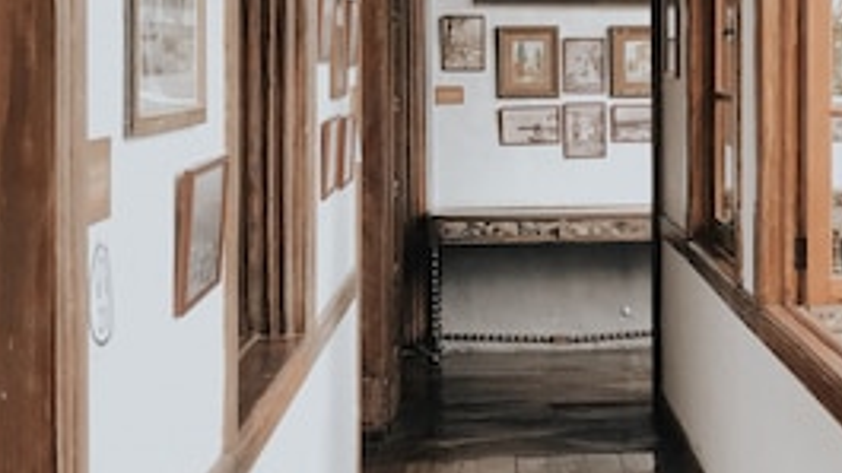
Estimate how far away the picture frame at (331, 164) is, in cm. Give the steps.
Edge pixels: (330, 118), (330, 196)
Real size ~ 19.9 cm
Size in the image = 196 - 118 = 78 px
Focal length ~ 1540 px
Distance = focal length * real size / size in the image = 1540 * 19.9 / 78 = 392.9 cm
